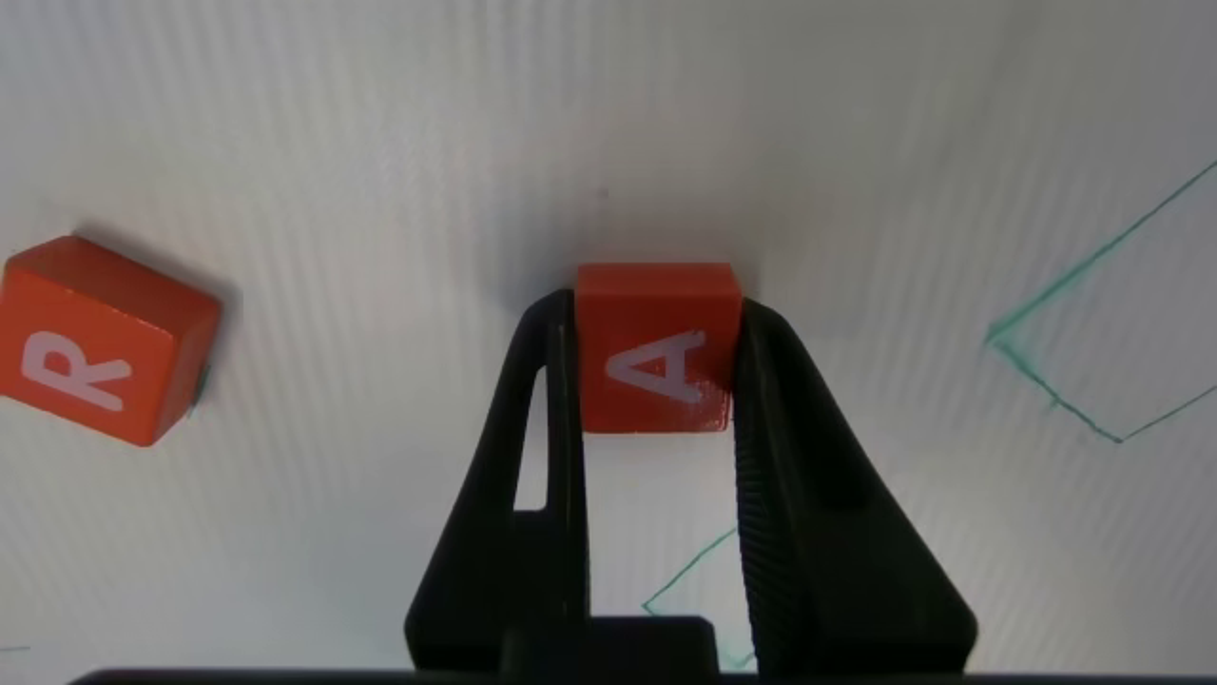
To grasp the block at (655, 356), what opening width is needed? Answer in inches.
1.1 in
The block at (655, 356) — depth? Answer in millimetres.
109 mm
